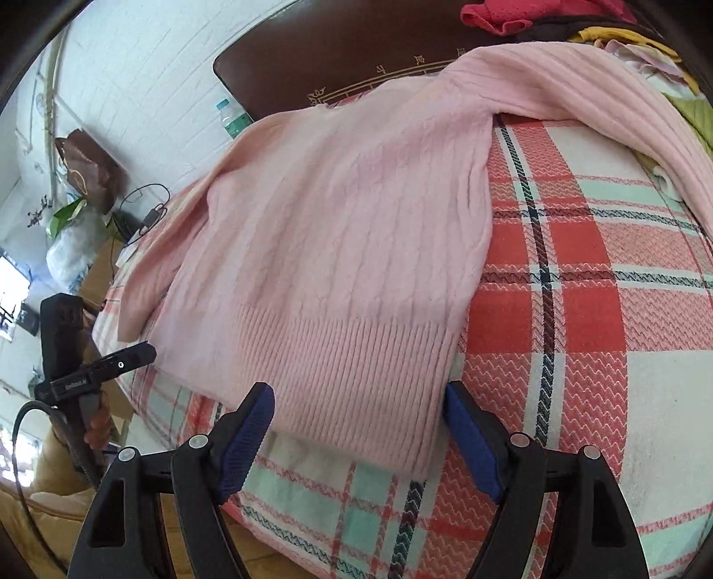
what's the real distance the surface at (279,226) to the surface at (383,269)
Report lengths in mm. roughly 111 mm
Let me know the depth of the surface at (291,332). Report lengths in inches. roughly 6.5 in
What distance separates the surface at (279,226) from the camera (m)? roughly 0.216 m
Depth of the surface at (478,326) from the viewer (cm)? roughly 12.2 cm
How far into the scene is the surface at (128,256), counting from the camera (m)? roughly 0.730 m
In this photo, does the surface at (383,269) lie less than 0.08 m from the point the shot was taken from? no
